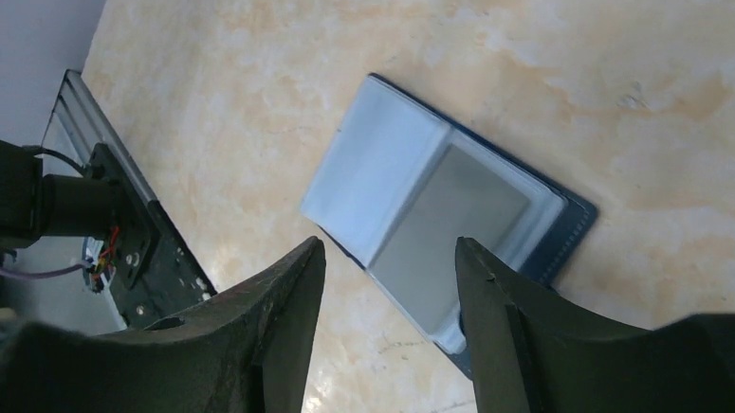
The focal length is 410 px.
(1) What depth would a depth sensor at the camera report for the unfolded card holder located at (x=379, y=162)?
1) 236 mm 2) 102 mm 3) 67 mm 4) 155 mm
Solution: 1)
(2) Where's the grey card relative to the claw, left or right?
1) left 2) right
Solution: 2)
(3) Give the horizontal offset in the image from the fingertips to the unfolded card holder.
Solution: 9 mm left.
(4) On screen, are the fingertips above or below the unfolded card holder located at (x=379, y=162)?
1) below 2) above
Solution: 1)
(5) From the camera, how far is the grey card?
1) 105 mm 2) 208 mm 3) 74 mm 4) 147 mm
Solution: 2)
